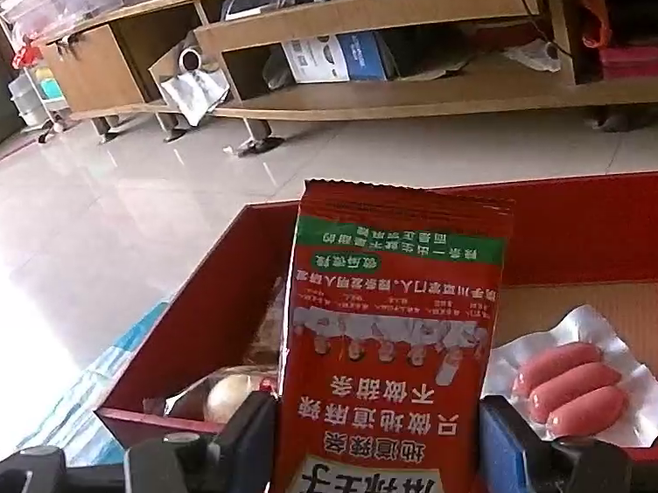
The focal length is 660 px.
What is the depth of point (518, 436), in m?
0.110
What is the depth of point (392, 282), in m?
0.138
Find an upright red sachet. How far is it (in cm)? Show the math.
Position in the image: (386, 376)
Endpoints: (280, 382), (477, 403)
Size in pixels = √((477 - 280)² + (403 - 382)²) = 198 px
Real size ≈ 4.2 cm
Distance = focal length · real size / size in pixels = 660 · 4.2 / 198 = 14.0 cm
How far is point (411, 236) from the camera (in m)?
0.140
